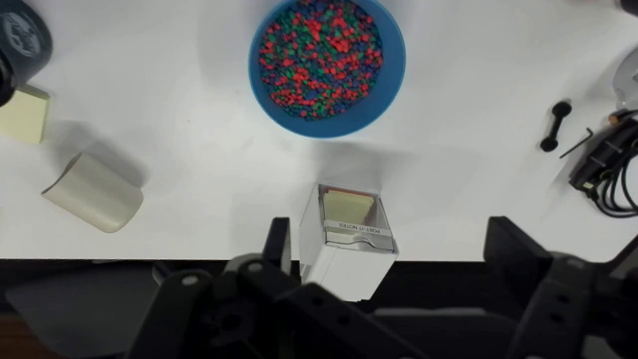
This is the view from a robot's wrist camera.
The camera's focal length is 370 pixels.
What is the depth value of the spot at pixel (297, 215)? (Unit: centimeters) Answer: 63.8 centimeters.
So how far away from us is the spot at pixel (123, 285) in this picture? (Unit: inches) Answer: 42.3 inches.
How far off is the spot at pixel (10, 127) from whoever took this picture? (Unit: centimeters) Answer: 48.3 centimeters.
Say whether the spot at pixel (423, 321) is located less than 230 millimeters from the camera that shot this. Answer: Yes.
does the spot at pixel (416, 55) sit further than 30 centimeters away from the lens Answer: Yes.
